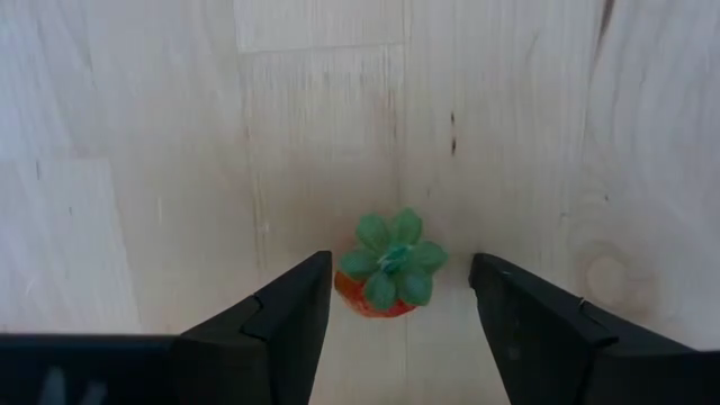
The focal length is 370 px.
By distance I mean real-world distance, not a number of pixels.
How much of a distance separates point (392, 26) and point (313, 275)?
0.214 ft

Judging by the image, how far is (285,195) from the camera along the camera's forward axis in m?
0.10

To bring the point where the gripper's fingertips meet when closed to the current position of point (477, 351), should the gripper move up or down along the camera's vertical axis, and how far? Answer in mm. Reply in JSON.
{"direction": "down", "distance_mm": 25}

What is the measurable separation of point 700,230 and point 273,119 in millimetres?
118

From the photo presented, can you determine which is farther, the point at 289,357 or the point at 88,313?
the point at 88,313

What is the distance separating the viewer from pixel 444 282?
10.6cm

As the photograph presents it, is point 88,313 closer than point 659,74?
No

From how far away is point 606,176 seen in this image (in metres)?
0.10

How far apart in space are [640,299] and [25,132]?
18.6cm

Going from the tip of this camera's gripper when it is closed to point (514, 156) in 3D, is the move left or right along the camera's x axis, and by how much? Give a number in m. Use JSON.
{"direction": "right", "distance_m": 0.030}

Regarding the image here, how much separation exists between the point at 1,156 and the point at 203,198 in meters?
0.07

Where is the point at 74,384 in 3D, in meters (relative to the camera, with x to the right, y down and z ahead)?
(-0.028, 0.017, 0.035)

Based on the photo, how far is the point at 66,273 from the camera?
118 mm

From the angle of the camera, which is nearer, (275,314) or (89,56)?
(275,314)

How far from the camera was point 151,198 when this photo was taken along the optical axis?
10.9 cm

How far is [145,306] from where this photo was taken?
0.12 m

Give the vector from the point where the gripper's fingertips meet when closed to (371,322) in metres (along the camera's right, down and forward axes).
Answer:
(-0.008, 0.017, 0.002)

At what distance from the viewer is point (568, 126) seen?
93 mm

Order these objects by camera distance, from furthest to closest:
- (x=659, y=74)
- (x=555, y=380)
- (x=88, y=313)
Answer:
(x=88, y=313)
(x=659, y=74)
(x=555, y=380)

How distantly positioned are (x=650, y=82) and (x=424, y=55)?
2.20 inches

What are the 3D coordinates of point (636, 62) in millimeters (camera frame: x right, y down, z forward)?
(67, -35, 88)

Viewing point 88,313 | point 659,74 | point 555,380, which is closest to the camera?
point 555,380

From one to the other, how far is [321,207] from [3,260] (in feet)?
0.36

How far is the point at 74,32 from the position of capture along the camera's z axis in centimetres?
10.0

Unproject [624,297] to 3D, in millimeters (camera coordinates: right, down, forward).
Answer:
(74, 26, 101)

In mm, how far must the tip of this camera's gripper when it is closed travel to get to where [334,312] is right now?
23

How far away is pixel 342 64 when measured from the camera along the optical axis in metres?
0.10
